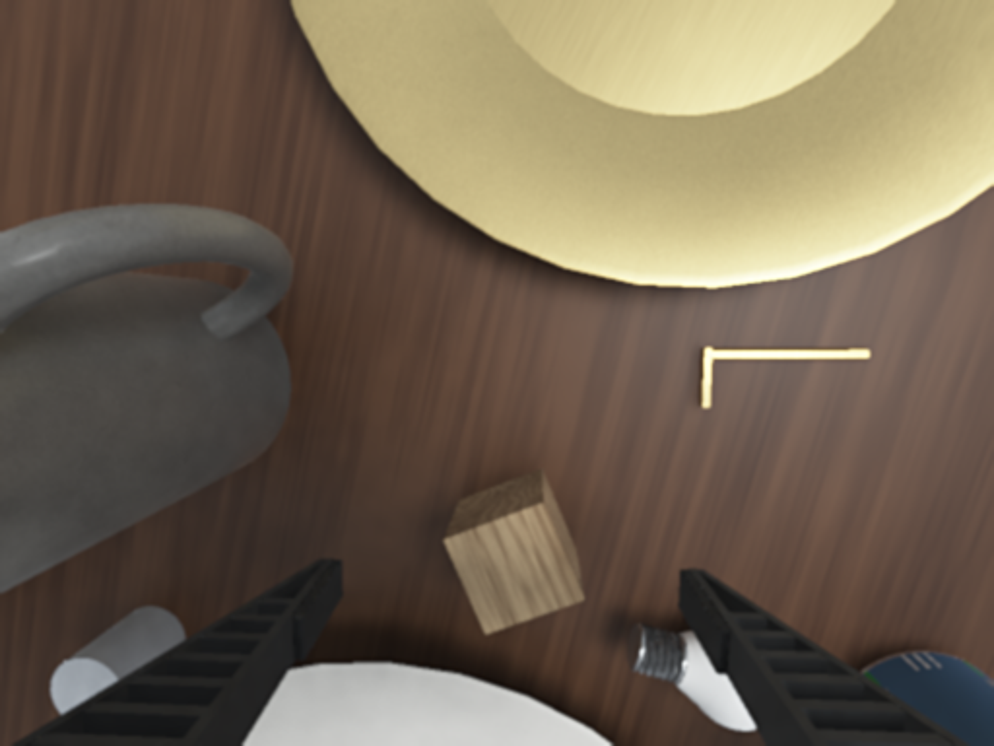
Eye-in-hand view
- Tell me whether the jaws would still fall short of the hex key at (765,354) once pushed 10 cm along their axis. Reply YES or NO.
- NO
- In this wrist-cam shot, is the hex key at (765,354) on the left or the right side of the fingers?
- My answer: right.
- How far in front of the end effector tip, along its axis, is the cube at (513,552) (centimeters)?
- About 1.8 cm.
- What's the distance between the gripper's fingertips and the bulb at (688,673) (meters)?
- The bulb at (688,673) is 0.071 m away.
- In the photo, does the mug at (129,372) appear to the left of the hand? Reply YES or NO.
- YES
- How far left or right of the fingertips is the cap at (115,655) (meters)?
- 0.124 m left, approximately.
